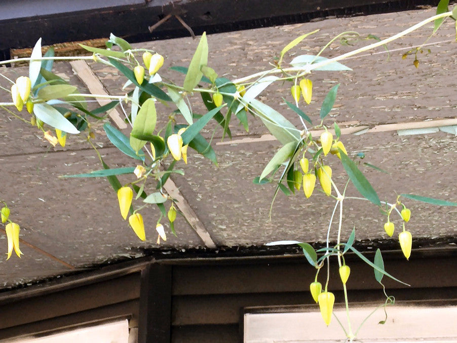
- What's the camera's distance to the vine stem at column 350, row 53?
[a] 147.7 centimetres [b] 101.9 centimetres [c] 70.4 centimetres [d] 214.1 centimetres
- b
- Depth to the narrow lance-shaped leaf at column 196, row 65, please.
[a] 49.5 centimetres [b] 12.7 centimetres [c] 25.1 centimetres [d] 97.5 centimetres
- d
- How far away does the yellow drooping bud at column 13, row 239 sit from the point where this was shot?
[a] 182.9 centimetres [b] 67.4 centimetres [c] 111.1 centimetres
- c
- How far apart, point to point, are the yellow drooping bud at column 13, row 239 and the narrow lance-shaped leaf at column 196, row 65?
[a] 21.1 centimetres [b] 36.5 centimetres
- b
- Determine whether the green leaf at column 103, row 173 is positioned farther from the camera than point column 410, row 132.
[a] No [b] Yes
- a
